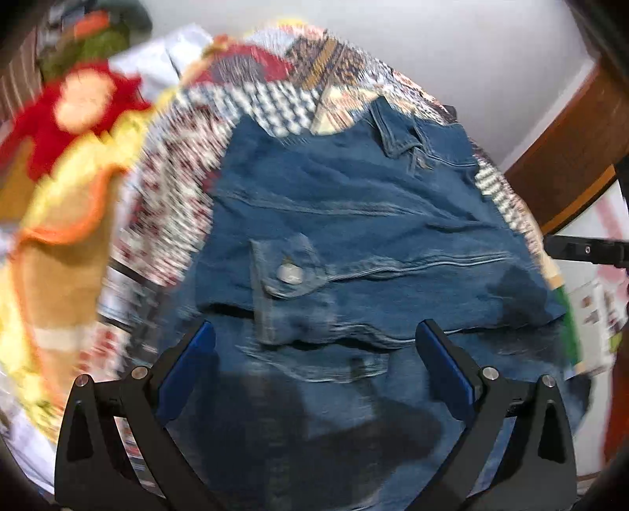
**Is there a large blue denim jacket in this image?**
Yep

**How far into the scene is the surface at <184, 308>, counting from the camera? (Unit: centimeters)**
18

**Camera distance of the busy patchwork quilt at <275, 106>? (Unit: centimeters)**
29

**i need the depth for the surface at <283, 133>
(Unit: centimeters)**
30

